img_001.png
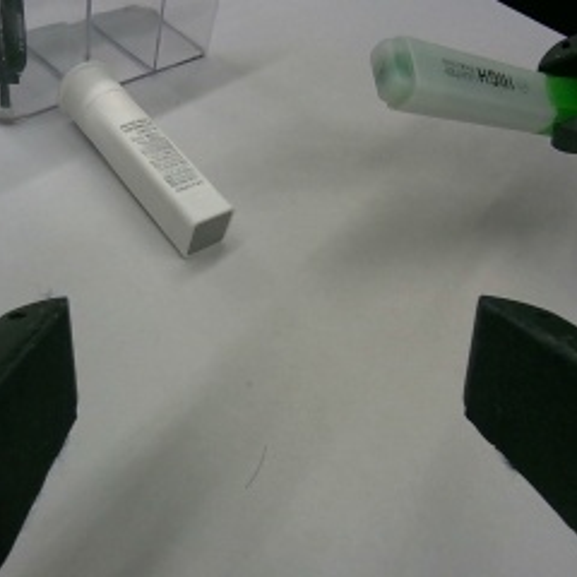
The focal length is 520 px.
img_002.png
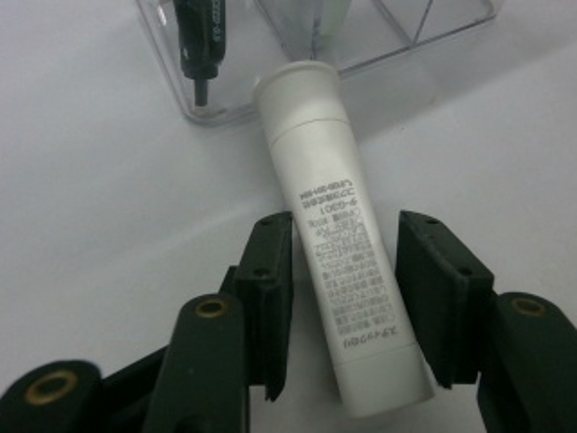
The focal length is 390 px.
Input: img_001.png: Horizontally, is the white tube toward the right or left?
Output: left
